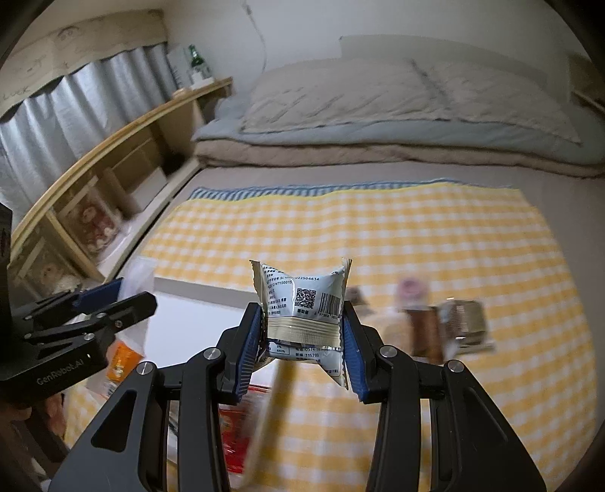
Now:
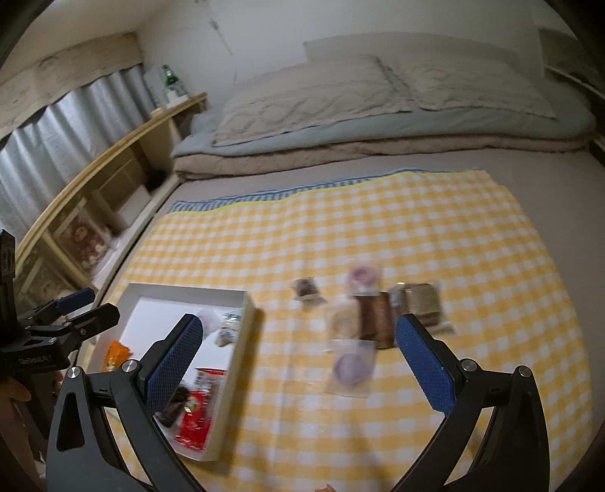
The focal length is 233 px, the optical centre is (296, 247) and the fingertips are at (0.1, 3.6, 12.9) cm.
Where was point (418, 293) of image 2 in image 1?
[469, 311]
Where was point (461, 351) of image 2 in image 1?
[501, 369]
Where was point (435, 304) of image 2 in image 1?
[482, 323]
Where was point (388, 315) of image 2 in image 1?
[437, 330]
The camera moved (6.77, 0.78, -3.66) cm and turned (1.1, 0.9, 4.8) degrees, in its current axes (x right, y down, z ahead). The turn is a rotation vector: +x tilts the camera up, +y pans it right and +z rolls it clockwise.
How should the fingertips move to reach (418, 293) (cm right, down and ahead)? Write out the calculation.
Same point in image 1: (469, 311)
Lens distortion: too large to triangulate
Depth: about 27.5 cm
Right of the camera: about 16.2 cm
Down from the camera: about 6.1 cm
Offset = (right, down, depth) - fingertips = (16.2, 6.1, 27.5) - (0.1, 3.6, 12.9) = (16.1, 2.5, 14.6) cm
Between the fingers? no
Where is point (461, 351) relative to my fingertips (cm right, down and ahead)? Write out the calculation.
Same point in image 1: (501, 369)
Lens distortion: too large to triangulate
Depth: about 22.4 cm
Right of the camera: about 21.6 cm
Down from the camera: about 13.5 cm
Offset = (right, down, depth) - fingertips = (21.6, 13.5, 22.4) - (0.1, 3.6, 12.9) = (21.5, 9.9, 9.5) cm
Between the fingers? no
